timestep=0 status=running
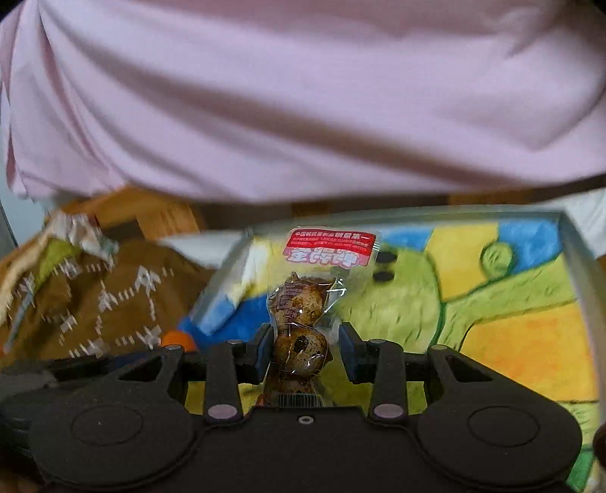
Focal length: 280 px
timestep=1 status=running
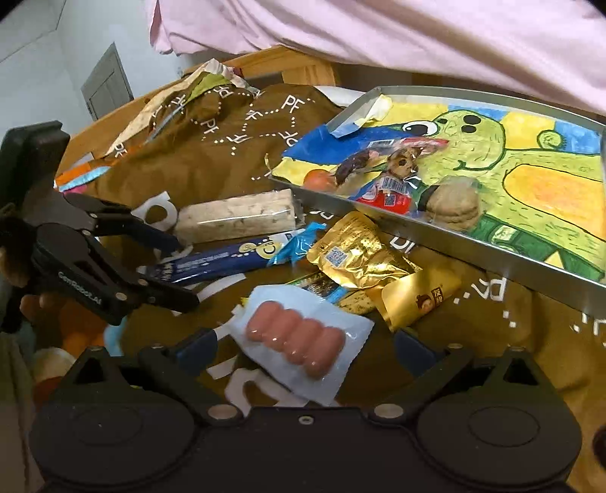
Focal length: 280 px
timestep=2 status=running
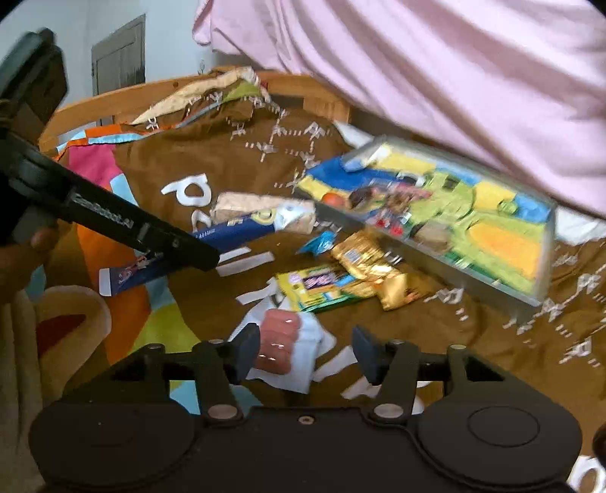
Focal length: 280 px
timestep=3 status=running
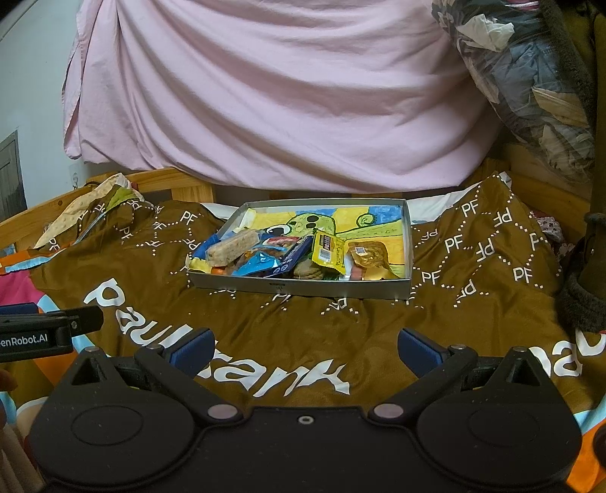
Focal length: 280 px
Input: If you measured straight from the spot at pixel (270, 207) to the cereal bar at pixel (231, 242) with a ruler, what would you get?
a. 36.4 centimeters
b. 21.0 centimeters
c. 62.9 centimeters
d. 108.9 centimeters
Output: b
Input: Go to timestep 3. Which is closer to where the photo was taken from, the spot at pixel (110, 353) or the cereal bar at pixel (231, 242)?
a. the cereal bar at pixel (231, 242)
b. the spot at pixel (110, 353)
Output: b
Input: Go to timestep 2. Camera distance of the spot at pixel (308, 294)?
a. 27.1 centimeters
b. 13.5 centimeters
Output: a
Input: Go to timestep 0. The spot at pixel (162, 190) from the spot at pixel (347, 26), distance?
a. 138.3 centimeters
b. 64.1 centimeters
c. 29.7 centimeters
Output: c
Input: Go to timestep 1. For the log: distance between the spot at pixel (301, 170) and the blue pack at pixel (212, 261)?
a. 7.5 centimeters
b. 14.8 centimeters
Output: b
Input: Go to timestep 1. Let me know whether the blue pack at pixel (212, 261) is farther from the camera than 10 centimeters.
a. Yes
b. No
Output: a
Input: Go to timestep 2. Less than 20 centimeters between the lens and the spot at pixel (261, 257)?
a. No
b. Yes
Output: a
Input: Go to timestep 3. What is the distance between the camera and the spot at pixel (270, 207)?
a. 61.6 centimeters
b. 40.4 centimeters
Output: a
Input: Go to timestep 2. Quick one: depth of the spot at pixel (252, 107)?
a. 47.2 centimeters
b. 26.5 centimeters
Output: a
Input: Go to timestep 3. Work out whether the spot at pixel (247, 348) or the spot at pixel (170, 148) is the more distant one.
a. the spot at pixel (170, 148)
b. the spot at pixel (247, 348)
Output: a
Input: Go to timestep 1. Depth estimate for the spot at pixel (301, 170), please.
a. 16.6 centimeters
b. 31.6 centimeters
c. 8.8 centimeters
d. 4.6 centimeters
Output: b
